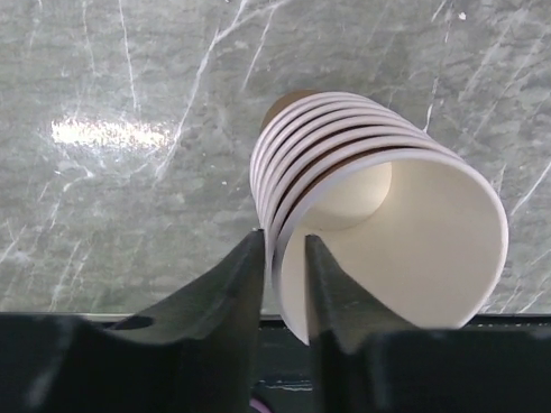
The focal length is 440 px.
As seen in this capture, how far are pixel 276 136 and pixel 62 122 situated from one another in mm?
173

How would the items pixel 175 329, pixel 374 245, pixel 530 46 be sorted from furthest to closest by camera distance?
1. pixel 530 46
2. pixel 374 245
3. pixel 175 329

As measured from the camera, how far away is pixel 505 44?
30.9 centimetres

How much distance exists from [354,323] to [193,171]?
0.859 feet

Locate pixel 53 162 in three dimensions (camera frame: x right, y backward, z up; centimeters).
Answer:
(-15.3, -31.0, 3.1)

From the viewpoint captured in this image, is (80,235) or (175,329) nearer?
(175,329)

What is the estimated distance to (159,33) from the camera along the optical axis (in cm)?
28.3

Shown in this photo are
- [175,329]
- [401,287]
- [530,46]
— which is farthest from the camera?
[530,46]

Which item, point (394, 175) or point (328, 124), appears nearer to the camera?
point (328, 124)

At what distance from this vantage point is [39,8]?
0.27 m

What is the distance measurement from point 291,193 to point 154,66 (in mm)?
184

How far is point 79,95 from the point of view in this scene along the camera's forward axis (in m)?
0.29

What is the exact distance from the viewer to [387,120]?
0.17 meters

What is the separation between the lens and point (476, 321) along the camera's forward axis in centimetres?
41.2

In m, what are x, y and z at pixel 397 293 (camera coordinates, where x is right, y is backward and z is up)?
(0.055, -0.197, -0.039)

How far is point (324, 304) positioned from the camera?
0.09m

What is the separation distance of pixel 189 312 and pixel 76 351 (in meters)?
0.05

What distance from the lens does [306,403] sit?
0.42 m

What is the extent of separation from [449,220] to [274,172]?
0.256ft

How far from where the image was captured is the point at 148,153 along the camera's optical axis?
314 millimetres

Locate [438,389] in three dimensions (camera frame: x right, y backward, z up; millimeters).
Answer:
(11, -30, -13)

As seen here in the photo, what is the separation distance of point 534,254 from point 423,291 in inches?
10.39

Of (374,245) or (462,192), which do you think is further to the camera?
(374,245)
